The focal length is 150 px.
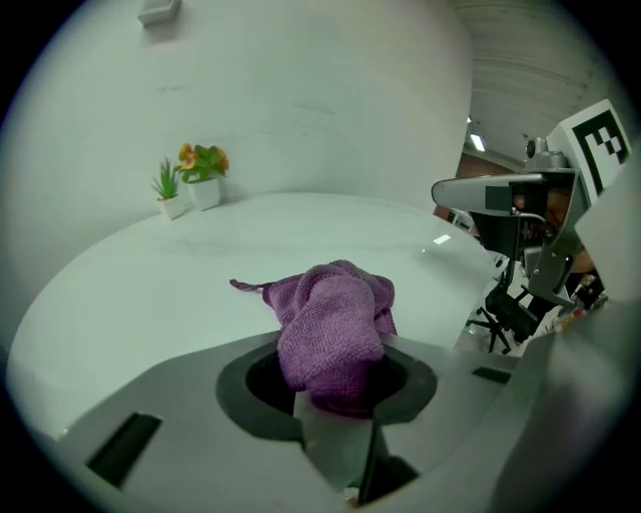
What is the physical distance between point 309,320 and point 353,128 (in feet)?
2.096

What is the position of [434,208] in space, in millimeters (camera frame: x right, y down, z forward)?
(986, -436, 1159)

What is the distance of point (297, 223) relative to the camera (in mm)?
283

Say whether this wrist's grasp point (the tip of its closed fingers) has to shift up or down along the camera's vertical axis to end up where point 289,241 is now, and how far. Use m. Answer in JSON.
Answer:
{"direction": "up", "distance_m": 0.077}

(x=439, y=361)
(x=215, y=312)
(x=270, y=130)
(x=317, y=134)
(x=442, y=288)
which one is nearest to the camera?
(x=439, y=361)

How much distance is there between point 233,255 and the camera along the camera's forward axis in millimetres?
188

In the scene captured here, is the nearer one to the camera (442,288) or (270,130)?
(442,288)

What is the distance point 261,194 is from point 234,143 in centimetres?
16.4

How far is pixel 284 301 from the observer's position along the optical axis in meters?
0.106

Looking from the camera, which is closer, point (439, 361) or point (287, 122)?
point (439, 361)

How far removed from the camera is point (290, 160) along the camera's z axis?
0.419 m

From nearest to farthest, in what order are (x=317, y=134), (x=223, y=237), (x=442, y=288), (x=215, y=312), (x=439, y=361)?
(x=439, y=361)
(x=215, y=312)
(x=442, y=288)
(x=223, y=237)
(x=317, y=134)

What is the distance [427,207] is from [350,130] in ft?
3.175

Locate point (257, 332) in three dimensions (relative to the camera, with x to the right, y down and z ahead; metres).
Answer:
(-0.056, 0.063, 0.114)

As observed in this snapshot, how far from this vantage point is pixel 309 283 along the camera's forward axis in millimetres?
102

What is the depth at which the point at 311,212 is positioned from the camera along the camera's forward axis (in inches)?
13.25

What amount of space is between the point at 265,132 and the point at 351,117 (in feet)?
1.016

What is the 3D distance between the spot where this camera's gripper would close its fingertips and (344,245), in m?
0.147

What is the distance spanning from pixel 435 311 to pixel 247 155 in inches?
20.66

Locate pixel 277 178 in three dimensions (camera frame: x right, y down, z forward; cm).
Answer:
(-14.5, -24.4, 43.0)

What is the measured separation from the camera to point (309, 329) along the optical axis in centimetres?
7.1

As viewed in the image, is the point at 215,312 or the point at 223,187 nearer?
the point at 215,312

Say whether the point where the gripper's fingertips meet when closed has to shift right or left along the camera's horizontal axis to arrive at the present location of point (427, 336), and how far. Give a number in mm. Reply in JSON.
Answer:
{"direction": "right", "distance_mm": 92}

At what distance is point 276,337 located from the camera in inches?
3.23

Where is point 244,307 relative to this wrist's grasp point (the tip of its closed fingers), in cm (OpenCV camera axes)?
(-8.4, -0.6, 2.1)

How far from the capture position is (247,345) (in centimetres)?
7.2

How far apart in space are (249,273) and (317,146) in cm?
47.3
